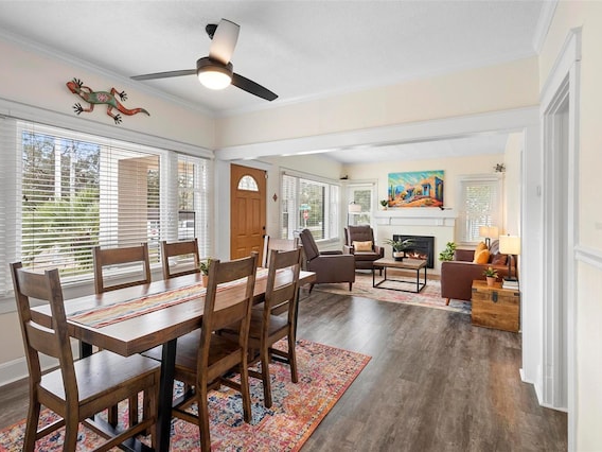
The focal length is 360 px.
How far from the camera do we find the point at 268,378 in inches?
93.2

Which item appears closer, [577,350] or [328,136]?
[577,350]

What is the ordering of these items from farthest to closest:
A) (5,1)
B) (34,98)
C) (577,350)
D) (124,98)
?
(124,98)
(34,98)
(5,1)
(577,350)

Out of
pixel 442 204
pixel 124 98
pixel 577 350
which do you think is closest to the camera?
pixel 577 350

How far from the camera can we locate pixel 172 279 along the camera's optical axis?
111 inches

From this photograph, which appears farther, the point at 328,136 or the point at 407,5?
the point at 328,136

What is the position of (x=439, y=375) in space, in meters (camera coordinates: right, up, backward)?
(1.10, -1.19, -2.87)

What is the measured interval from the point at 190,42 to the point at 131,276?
7.47 feet

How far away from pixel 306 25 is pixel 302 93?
4.25 feet

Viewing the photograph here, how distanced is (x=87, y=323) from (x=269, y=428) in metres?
1.21

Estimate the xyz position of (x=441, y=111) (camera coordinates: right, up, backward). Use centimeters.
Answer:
(129, 105, -330)

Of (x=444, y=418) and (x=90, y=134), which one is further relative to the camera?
(x=90, y=134)

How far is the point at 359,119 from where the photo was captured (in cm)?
368

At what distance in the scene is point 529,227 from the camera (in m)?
2.81

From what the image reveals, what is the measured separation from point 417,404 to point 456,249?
448 cm

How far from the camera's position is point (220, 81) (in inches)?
94.7

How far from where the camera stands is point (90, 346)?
2120mm

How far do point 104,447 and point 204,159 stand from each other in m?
3.50

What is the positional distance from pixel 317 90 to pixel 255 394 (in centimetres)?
295

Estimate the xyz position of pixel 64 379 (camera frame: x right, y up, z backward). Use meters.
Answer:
(-1.01, -0.65, -1.49)

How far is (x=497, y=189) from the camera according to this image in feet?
23.0

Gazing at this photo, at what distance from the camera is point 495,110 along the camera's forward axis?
3.05 meters

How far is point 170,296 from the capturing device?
7.53 feet
